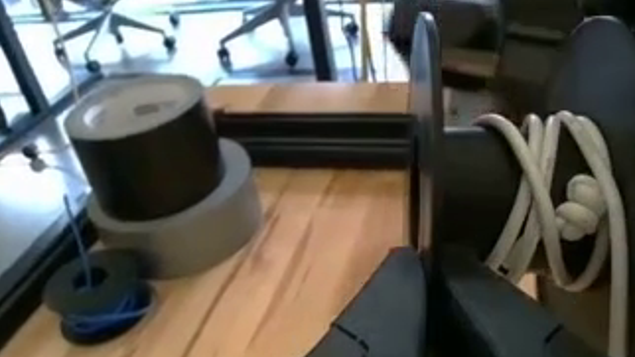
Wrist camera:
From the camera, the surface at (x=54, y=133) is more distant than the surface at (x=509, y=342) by 281.3cm.
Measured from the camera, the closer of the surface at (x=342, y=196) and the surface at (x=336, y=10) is the surface at (x=342, y=196).
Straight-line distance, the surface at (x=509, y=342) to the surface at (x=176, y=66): 326.8cm.
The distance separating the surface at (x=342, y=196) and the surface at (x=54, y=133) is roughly 261.1cm.
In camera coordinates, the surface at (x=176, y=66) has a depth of 320.4cm.
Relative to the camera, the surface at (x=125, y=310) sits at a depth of 46.2cm.
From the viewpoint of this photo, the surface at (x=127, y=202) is 48.6cm away.
